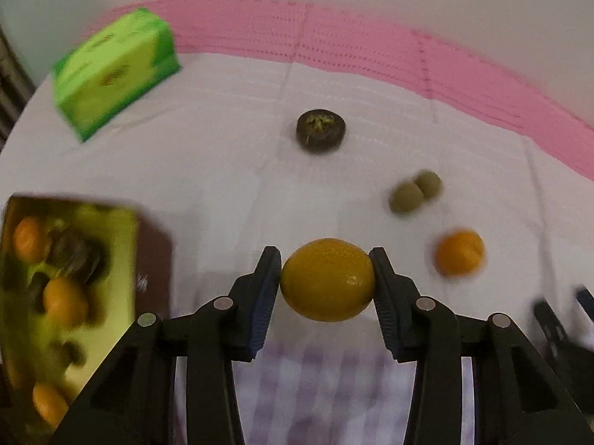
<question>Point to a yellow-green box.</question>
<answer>column 121, row 280</answer>
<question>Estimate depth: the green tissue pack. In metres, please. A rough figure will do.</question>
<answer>approximately 0.17 metres</answer>
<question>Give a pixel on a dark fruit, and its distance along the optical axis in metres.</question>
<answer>column 321, row 132, 0.20 metres</answer>
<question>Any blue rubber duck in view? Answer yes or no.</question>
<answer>no</answer>
